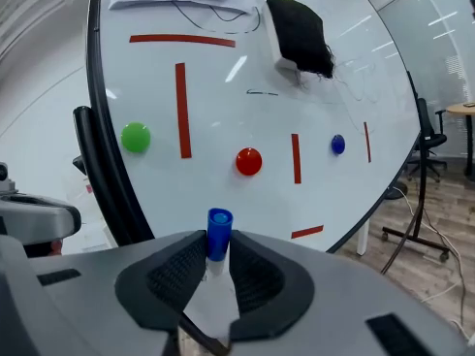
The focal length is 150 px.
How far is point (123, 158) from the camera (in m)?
0.135
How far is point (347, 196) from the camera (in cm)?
19.9
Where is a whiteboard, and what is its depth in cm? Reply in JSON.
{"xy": [342, 193], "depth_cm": 19.6}
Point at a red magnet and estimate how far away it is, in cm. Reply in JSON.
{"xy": [249, 162], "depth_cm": 15.5}
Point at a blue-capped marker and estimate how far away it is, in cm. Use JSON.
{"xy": [218, 235], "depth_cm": 10.0}
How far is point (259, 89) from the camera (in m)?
0.164
